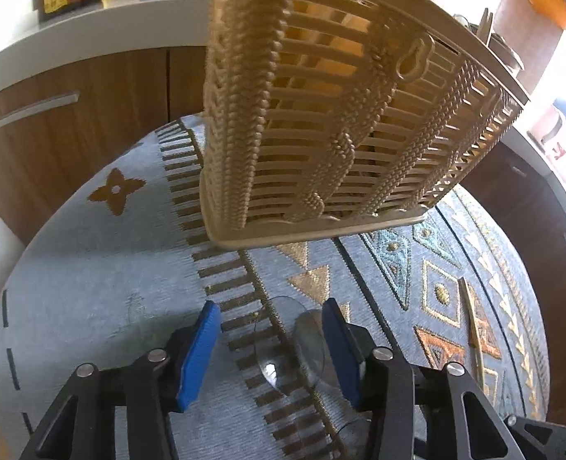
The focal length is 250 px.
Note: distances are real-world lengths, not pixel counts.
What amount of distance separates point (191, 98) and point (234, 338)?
0.243 metres

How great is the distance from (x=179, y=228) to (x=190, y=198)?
0.079 feet

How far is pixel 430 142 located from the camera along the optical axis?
0.104 m

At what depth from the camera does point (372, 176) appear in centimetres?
12.2

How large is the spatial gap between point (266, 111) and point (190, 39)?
7.02 inches

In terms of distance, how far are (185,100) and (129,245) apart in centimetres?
18.5

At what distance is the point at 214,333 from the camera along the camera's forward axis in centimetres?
10.2

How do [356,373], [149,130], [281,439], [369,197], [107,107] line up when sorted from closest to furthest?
[356,373] → [281,439] → [369,197] → [107,107] → [149,130]

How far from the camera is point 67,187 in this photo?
0.272 meters

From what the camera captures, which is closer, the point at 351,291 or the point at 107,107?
the point at 351,291

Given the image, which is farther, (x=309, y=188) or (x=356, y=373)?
(x=309, y=188)

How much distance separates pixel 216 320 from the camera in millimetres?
108

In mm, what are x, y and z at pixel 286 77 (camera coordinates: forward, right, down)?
(66, 2, -45)

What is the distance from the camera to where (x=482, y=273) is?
192mm

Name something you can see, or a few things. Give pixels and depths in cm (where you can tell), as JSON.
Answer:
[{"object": "patterned blue cloth", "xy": [100, 259], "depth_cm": 12.1}, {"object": "beige slatted basket", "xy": [339, 111], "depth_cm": 8.1}, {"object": "clear plastic spoon", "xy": [290, 350]}]

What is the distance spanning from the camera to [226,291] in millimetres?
132

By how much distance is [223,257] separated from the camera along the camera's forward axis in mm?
142

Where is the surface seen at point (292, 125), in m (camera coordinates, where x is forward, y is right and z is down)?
(0.084, 0.004, -0.037)
